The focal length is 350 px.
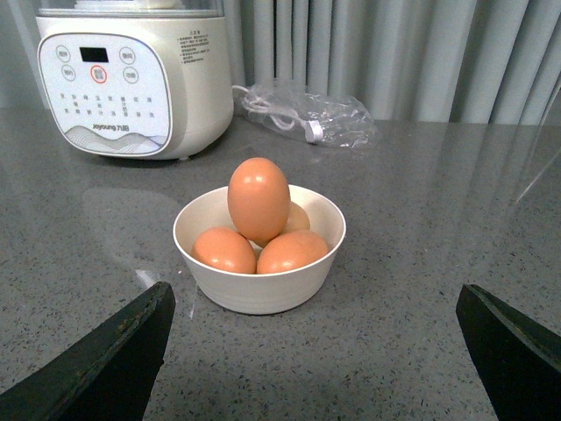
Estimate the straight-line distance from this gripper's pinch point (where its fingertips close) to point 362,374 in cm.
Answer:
12.4

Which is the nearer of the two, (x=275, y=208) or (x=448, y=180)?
(x=275, y=208)

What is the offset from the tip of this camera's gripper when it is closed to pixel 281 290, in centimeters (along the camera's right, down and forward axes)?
(-0.7, 2.3, 10.9)

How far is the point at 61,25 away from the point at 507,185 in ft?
1.718

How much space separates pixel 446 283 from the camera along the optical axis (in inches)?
10.32

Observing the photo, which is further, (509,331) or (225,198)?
(225,198)

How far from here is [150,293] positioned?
3.56 inches

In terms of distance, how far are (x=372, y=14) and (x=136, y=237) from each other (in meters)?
0.526

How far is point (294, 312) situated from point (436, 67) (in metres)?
0.554

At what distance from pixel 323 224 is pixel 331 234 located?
15mm

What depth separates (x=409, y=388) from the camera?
0.622 ft

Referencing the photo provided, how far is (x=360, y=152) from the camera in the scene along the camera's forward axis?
496 millimetres

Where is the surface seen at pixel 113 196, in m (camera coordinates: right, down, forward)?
(-0.181, -0.020, 0.374)

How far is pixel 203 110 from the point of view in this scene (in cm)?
42.4

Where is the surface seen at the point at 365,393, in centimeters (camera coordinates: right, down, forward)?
(4.6, 9.6, 18.7)

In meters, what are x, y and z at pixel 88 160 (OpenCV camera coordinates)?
(-0.254, -0.071, 0.456)

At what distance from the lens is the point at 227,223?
0.289m

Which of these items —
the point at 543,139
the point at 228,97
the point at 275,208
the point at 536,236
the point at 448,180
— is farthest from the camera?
the point at 543,139

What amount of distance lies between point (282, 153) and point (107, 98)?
225 millimetres

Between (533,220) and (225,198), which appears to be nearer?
(225,198)

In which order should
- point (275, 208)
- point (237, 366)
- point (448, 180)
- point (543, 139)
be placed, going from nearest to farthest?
point (237, 366)
point (275, 208)
point (448, 180)
point (543, 139)

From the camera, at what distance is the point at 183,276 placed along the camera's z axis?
265 millimetres

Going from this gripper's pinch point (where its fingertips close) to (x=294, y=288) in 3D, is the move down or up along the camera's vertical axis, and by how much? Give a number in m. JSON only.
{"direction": "down", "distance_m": 0.023}

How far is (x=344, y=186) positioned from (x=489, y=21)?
41.8cm

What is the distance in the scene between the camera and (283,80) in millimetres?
595

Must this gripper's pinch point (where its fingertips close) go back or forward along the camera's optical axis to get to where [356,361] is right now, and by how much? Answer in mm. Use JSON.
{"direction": "forward", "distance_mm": 103}

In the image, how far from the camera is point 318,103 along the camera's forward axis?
1.658 feet
